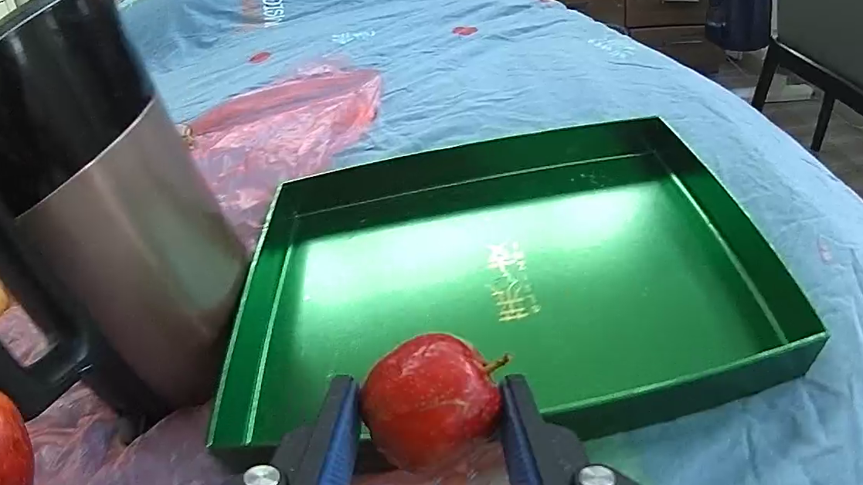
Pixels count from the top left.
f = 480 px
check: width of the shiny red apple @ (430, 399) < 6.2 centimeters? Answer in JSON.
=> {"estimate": true}
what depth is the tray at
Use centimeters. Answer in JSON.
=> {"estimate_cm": 27.5}
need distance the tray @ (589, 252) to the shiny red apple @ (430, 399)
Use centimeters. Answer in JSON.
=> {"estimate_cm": 20.0}
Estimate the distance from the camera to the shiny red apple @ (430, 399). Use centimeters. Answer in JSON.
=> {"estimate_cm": 10.4}
